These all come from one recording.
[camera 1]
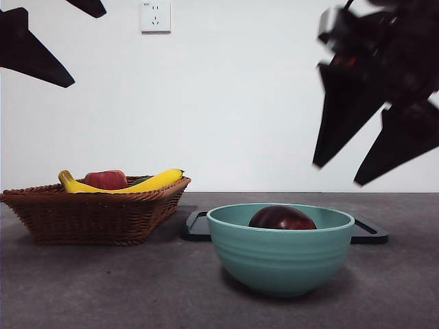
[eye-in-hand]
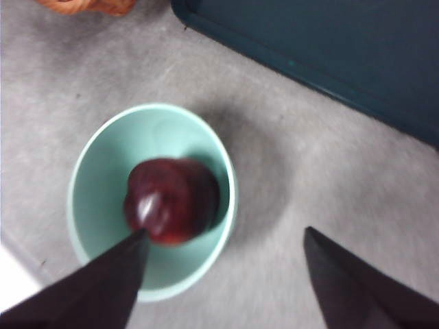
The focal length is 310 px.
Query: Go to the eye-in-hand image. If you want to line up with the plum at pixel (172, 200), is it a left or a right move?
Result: left
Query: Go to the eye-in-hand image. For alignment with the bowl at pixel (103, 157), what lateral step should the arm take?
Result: 9.1 cm left
